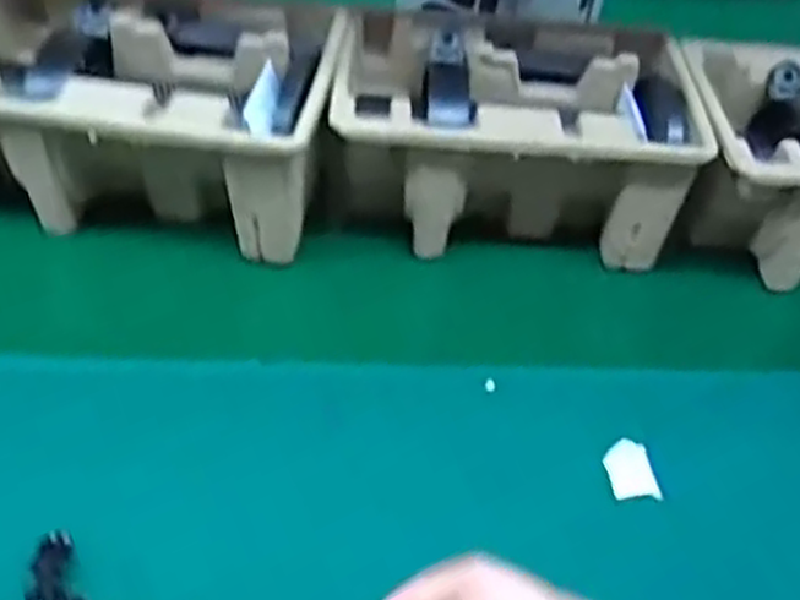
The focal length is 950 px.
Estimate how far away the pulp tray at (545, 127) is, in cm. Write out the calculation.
Opposite edges: (327, 127), (716, 156)
True size ~ 25.4 cm
Size in pixels = sqrt((716 - 327)**2 + (156 - 127)**2) = 390 px
Distance from the camera = focal length * true size / size in pixels = 950 * 25.4 / 390 = 61.9 cm
